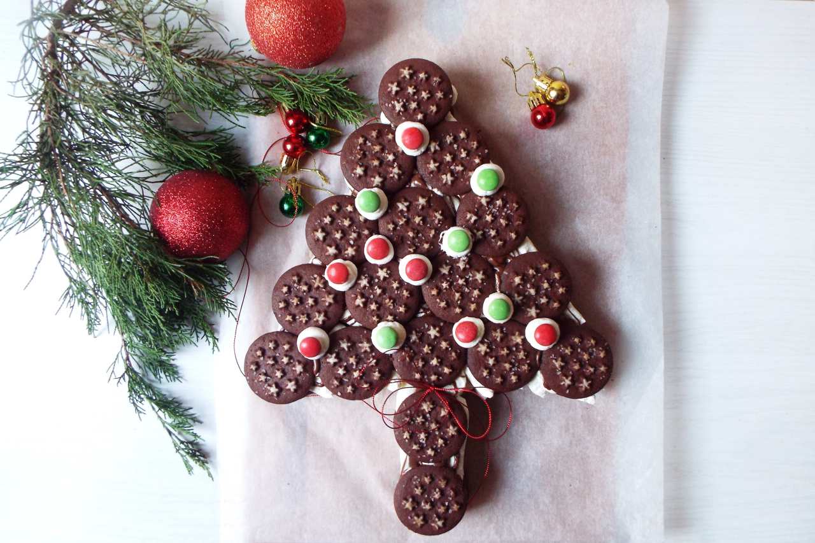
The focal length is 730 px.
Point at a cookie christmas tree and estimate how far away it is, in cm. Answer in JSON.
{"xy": [424, 293], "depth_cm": 43.6}
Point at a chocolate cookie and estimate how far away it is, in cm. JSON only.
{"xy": [416, 222], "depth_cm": 43.4}
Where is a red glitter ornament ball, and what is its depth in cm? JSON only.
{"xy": [200, 215], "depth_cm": 42.5}
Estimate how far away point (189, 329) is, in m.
0.47
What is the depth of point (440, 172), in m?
0.44
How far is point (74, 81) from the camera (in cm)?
41.2
